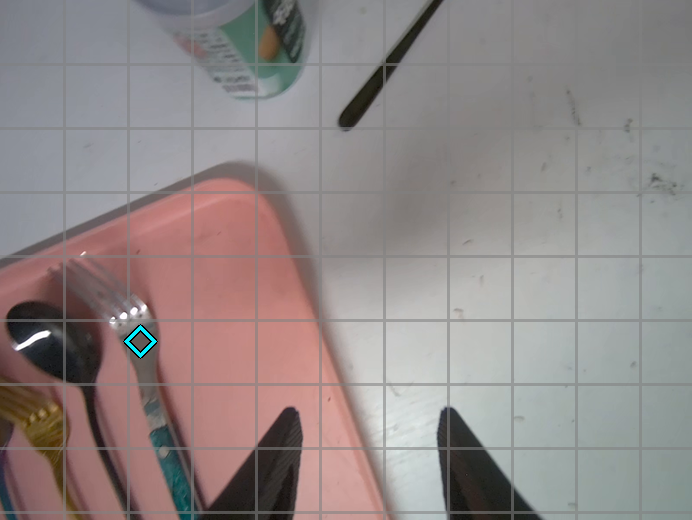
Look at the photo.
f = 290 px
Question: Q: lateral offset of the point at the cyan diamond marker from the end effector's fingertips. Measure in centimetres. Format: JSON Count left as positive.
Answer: {"left_cm": 14.3}

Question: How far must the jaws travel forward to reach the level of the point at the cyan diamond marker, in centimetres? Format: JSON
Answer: {"estimate_cm": 7.6}

